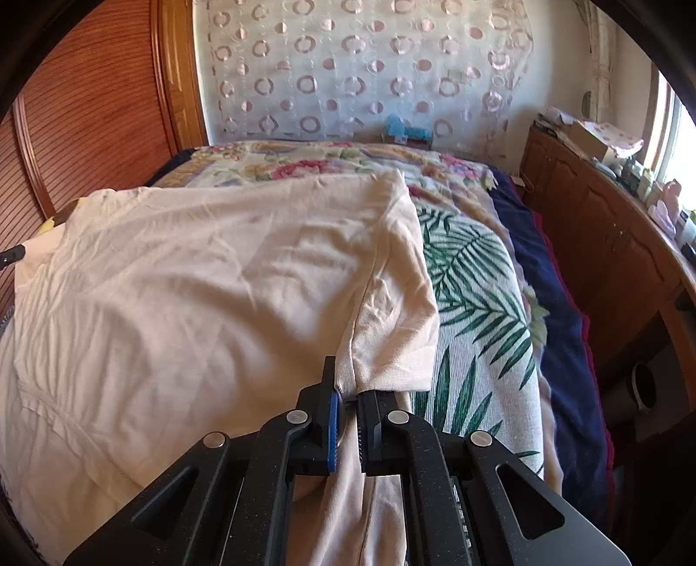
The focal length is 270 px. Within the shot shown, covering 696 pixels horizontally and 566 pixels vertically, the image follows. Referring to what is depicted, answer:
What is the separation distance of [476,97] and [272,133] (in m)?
1.439

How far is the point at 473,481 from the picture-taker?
0.055 m

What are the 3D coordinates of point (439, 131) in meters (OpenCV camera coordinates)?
(0.587, -1.070, 1.477)

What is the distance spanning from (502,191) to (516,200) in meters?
0.071

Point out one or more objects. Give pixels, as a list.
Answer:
- short sleeve (396, 331)
- wooden cabinet (609, 227)
- palm-leaf cover (474, 305)

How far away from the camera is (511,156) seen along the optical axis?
4.791 feet

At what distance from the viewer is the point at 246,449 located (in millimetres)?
69

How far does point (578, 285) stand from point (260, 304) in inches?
52.89

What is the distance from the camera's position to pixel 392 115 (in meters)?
1.485

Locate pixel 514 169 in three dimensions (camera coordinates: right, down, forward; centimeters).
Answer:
(116.9, -89.6, 152.0)

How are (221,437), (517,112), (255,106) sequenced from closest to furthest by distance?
(221,437)
(517,112)
(255,106)

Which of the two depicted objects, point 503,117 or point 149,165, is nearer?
point 149,165

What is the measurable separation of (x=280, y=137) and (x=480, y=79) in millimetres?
1445

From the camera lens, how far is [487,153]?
1.492 metres

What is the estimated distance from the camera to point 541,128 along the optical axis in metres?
1.156

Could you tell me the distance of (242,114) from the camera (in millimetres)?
1571

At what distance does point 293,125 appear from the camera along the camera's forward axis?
1.626m

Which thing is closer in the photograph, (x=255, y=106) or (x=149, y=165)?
(x=149, y=165)
